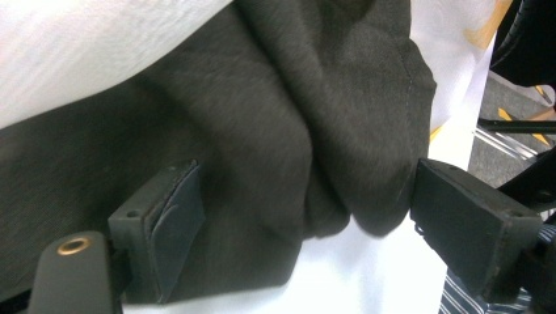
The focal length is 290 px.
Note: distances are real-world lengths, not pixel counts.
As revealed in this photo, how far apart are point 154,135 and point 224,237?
0.147 feet

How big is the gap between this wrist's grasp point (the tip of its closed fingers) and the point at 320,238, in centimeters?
6.1

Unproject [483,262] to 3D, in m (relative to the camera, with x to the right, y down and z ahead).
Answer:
(0.046, 0.023, 0.063)

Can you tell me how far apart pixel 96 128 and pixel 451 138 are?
0.224m

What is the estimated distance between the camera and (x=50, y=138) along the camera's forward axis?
0.308 ft

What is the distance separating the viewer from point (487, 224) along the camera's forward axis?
6.2 centimetres

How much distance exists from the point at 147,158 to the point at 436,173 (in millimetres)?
96

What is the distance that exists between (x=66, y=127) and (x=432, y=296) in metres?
0.196

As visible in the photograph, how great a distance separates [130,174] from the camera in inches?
4.02

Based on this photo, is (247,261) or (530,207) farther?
(530,207)

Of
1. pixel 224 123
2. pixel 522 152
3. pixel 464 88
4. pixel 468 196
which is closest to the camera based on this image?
pixel 468 196

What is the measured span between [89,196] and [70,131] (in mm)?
23

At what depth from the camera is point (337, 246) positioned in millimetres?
160

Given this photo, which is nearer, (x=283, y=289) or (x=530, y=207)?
(x=283, y=289)

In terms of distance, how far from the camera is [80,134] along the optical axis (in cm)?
9.7

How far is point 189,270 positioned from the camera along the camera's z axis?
9.9cm

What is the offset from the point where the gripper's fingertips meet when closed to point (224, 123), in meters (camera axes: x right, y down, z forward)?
(-0.026, -0.018, -0.024)

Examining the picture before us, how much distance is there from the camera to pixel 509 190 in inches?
15.50

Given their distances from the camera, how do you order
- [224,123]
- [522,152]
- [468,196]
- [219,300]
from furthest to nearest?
[522,152] → [219,300] → [224,123] → [468,196]

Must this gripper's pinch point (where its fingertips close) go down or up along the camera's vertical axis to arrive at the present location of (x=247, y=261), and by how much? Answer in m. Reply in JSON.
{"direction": "down", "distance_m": 0.031}

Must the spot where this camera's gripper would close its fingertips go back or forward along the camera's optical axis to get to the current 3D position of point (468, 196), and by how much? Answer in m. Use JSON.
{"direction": "back", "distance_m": 0.045}

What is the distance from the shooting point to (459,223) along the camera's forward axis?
0.070 m

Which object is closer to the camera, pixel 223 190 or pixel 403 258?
pixel 223 190

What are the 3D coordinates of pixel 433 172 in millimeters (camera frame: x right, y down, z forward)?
(45, 4, 82)

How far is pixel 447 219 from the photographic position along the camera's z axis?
7.4 centimetres

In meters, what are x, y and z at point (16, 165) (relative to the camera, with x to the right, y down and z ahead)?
(-0.084, 0.003, 0.090)

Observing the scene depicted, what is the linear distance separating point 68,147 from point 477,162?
124.0 centimetres
